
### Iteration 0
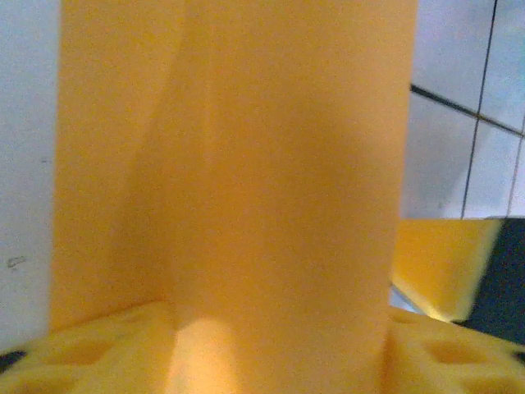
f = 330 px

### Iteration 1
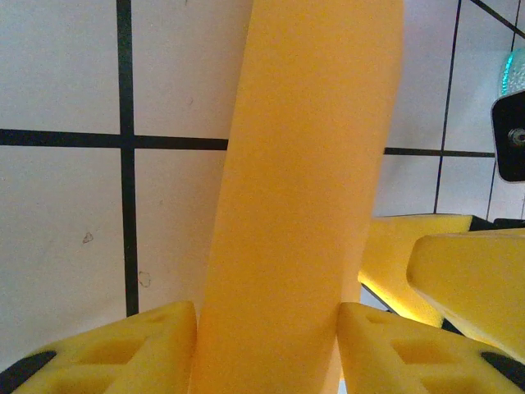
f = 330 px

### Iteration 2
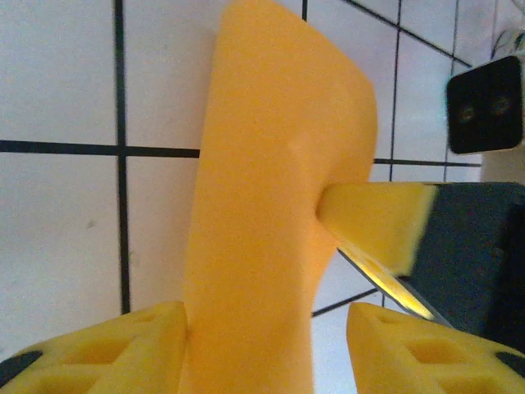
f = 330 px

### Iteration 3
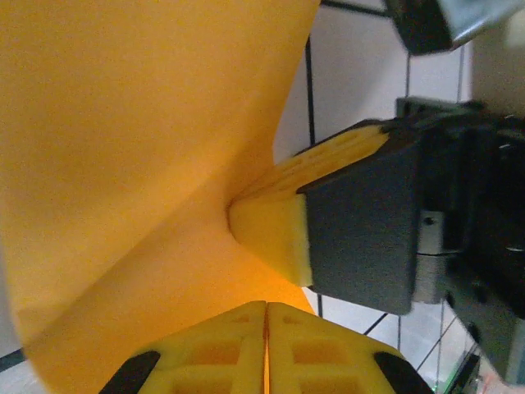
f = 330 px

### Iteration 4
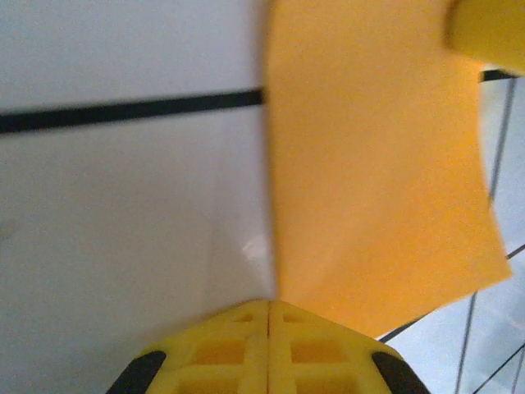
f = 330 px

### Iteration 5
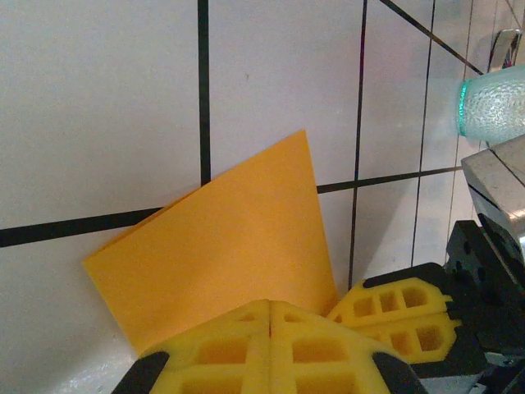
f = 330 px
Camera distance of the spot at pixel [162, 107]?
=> Roughly 92 mm
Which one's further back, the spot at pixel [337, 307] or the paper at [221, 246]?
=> The spot at pixel [337, 307]
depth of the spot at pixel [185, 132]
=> Roughly 98 mm
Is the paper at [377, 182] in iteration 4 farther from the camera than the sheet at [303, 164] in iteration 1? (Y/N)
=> Y
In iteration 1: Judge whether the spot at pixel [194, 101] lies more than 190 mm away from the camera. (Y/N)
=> N
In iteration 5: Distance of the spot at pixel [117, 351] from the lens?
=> Roughly 91 mm
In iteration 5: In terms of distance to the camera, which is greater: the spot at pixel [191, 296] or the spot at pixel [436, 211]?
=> The spot at pixel [436, 211]
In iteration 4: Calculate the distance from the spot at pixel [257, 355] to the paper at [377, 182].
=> Roughly 67 mm
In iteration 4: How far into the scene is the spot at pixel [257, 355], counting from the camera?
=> Roughly 63 mm
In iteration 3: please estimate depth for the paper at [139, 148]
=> Roughly 100 mm
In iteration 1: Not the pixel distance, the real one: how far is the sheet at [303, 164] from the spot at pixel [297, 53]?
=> Roughly 26 mm
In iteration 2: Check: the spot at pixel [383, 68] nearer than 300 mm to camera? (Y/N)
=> Y
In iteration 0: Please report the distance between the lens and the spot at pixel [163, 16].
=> Roughly 81 mm
